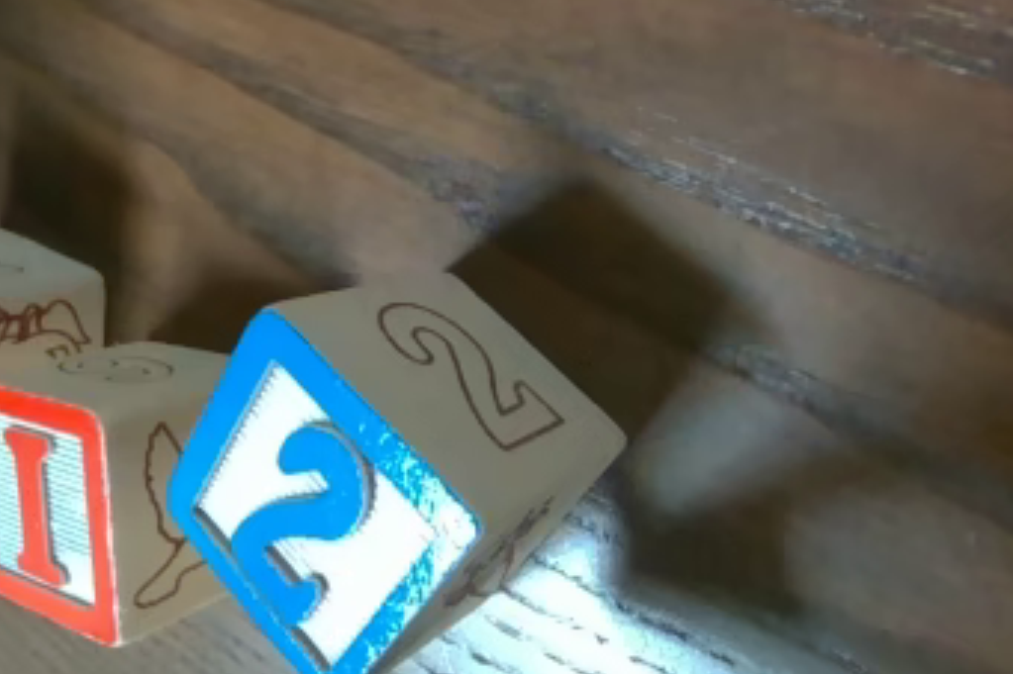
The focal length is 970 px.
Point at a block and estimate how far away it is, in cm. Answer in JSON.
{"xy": [399, 446], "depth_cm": 8.2}
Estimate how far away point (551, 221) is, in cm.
10.3
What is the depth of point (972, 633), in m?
0.086
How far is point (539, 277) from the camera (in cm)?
10.5
